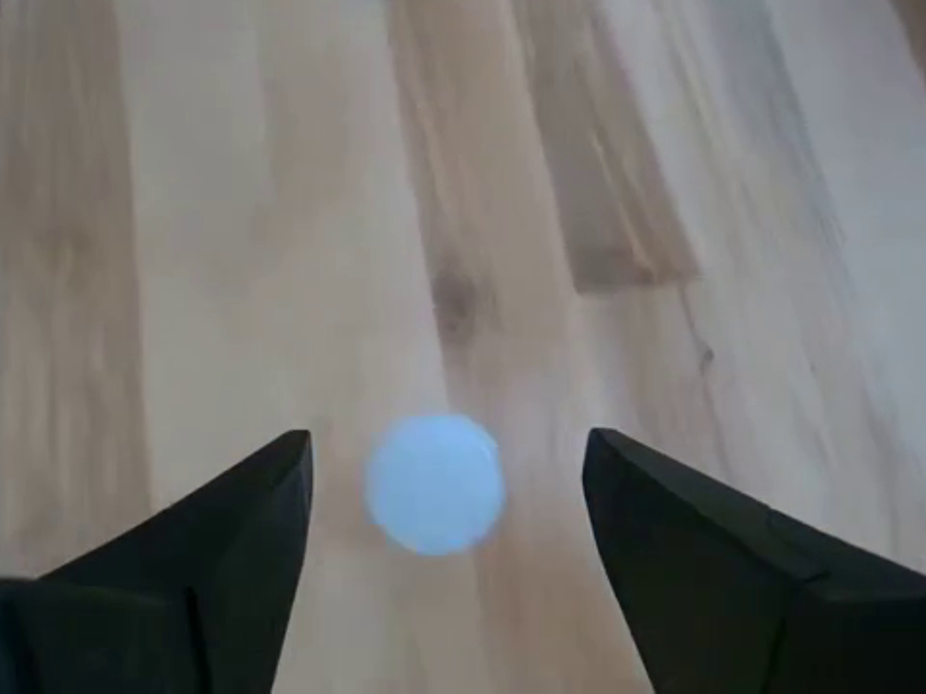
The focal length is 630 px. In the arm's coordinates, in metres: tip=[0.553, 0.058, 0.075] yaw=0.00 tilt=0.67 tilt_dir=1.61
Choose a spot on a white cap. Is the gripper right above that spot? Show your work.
White cap: pixel (433, 480)
Spot straight below the gripper: (451, 465)
Offset right in the image ≈ -0.003 m
Offset up in the image ≈ -0.003 m
Image right, in the arm's axes = (cos(yaw), sin(yaw)) = (cos(0.00), sin(0.00)) = (1.000, 0.000)
Image up, in the arm's axes = (-sin(yaw), cos(yaw)) = (0.000, 1.000)
Move = offset right × image right + offset up × image up = -0.003 × (1.000, 0.000) + (-0.003) × (0.000, 1.000) = (-0.003, -0.003) m
Target = tip + move = (0.553, 0.058) + (-0.003, -0.003) = (0.550, 0.055) m
Length of the move = √((-0.003)² + (-0.003)²) = 0.004 m
Lined up (within 0.02 m)? 0.004 < 0.02, so yes
